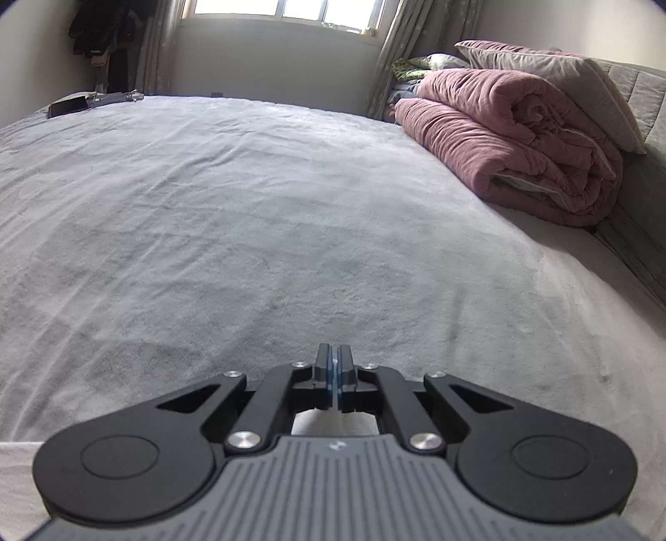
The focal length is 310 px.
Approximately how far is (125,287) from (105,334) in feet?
0.15

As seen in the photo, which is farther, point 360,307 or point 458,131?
point 458,131

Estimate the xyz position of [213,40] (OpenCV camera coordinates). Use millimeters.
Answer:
(-804, -1560, 1488)

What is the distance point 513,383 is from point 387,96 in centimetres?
187.8

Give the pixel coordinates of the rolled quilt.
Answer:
(512,142)

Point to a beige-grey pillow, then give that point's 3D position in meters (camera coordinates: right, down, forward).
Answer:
(554, 79), at (0.491, -0.442, 0.456)

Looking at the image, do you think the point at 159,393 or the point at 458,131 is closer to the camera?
the point at 159,393

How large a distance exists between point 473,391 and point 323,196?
1.067 feet

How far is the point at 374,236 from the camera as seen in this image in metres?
0.31

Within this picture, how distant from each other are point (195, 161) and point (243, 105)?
1.872 ft

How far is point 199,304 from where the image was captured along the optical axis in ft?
0.62

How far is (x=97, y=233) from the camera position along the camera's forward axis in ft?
0.72

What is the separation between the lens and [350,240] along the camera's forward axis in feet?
0.97

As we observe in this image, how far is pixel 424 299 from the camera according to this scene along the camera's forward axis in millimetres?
248

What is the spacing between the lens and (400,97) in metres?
1.37

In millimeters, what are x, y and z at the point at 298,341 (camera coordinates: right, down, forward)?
(-23, 39, 187)

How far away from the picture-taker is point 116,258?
202 mm

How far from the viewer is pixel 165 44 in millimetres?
1350

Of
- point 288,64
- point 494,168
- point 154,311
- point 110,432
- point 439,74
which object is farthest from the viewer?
point 288,64
